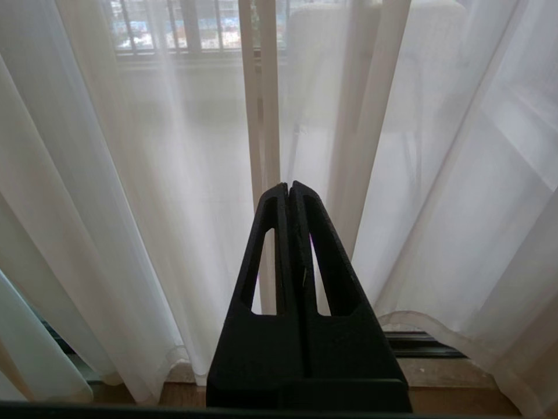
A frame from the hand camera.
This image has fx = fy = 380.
The distance from the camera to the spot at pixel 543,198 is 66 centimeters.
The distance from the camera to the spot at pixel 189,81 is 48 centimeters.
The distance from the camera to the spot at pixel 362,169 is 49 centimeters.
The distance from the camera to the spot at pixel 414,251 is 74 centimeters.
The distance from the camera to the spot at pixel 157,316 is 77 centimeters.
The distance from the camera to the spot at pixel 113,232 is 61 centimeters.
The segment joining the spot at pixel 157,316 and the spot at pixel 362,169 has a length of 54 centimeters.
From where the picture was taken, the spot at pixel 374,18 is about 38 centimeters away.
